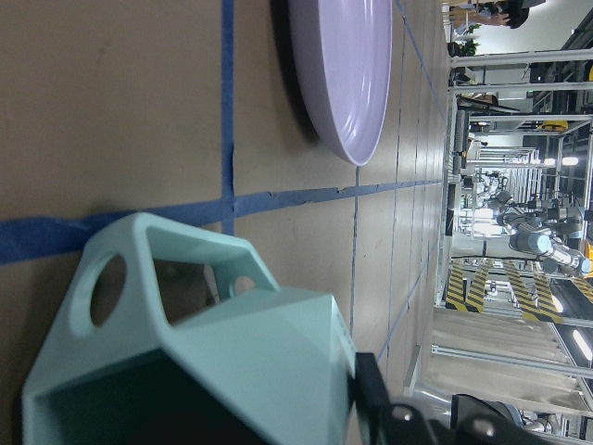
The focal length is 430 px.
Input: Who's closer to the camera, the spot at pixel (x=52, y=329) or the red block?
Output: Not in frame
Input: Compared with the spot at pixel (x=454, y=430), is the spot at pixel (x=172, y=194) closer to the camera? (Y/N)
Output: N
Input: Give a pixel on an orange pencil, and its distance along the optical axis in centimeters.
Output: Can't see any orange pencil
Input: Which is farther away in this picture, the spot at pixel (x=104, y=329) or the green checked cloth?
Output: No green checked cloth in this image
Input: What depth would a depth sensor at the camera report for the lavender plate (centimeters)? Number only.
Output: 34.9
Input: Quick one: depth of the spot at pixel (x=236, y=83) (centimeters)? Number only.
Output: 19.7
